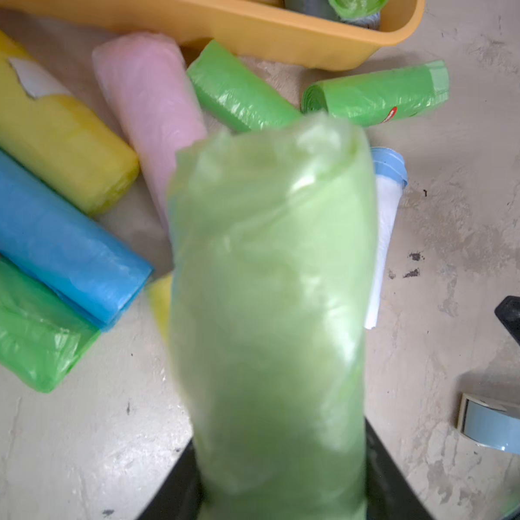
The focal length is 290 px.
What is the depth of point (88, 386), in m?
0.198
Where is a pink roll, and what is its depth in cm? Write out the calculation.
Position in the image: (139, 63)
Endpoints: (127, 138), (198, 105)
Apparent span = √((198 − 127)² + (138 − 105)²) = 78 px
Actual span ≈ 4.9 cm
Distance from the camera = focal length × actual span ÷ apparent span = 290 × 4.9 ÷ 78 = 18.2 cm
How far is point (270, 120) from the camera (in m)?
0.209
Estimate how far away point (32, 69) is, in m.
0.160
